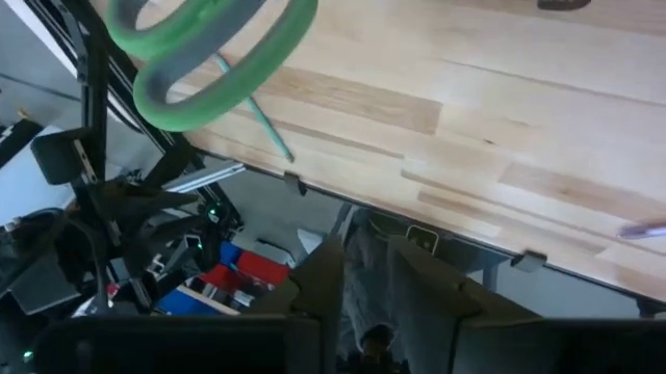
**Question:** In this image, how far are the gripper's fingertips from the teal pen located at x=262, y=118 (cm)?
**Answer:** about 35.0 cm

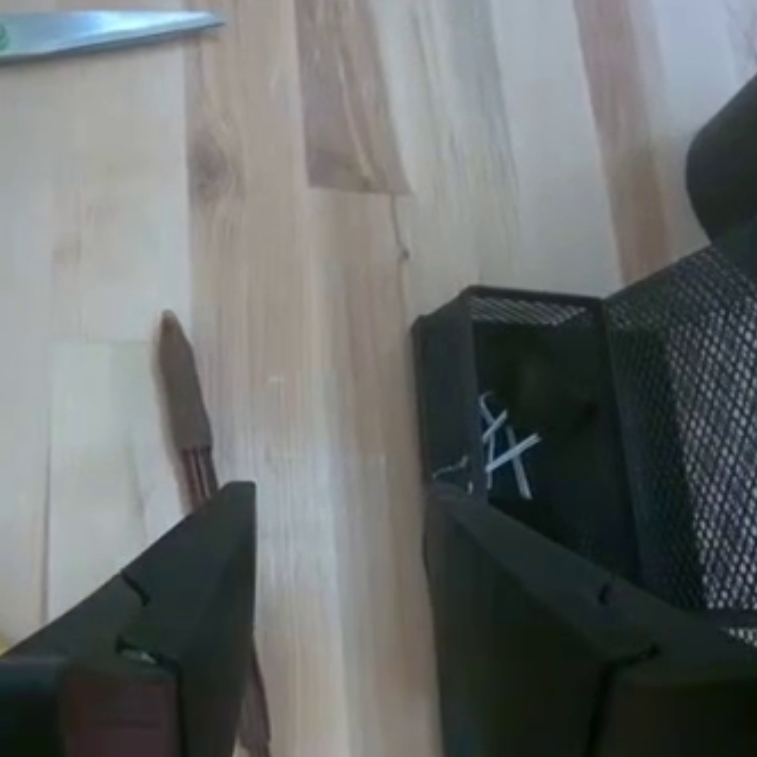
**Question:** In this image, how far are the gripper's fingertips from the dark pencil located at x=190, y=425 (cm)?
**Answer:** about 12.5 cm

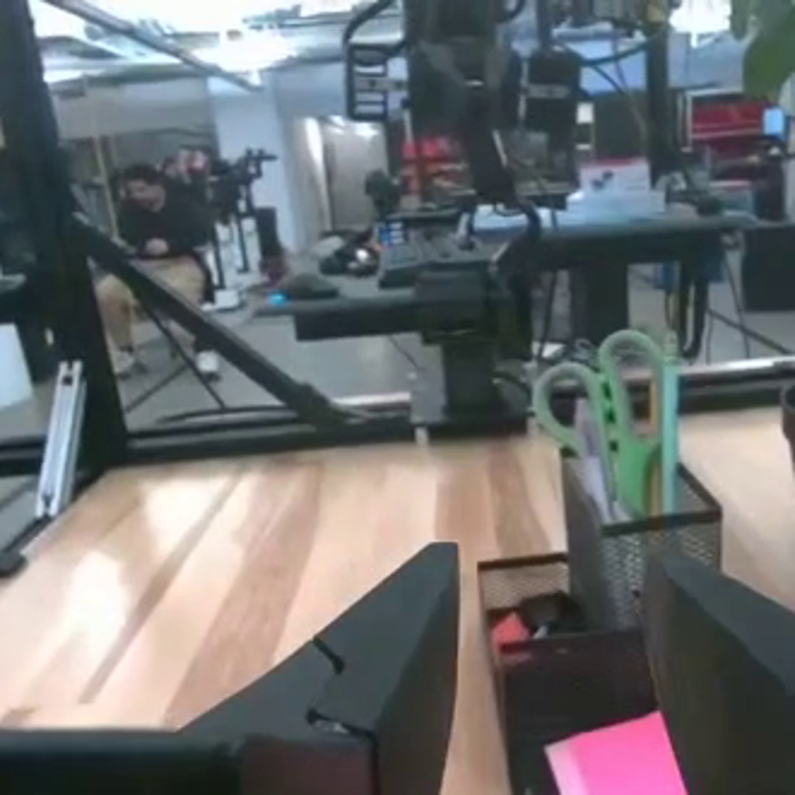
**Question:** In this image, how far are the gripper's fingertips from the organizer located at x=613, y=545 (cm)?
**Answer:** about 22.7 cm

